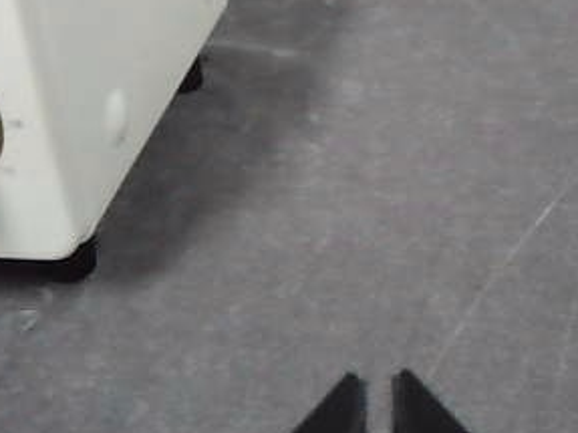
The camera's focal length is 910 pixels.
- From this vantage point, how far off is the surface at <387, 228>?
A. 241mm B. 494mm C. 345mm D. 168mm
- C
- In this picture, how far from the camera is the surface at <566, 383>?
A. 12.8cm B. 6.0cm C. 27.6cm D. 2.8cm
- C
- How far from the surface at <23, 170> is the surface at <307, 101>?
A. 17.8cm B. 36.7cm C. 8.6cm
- A
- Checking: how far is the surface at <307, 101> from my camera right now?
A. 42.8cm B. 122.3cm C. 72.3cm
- A
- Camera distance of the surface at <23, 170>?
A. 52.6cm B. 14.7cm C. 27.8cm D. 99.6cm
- C
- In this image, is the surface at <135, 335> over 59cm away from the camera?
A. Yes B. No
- B
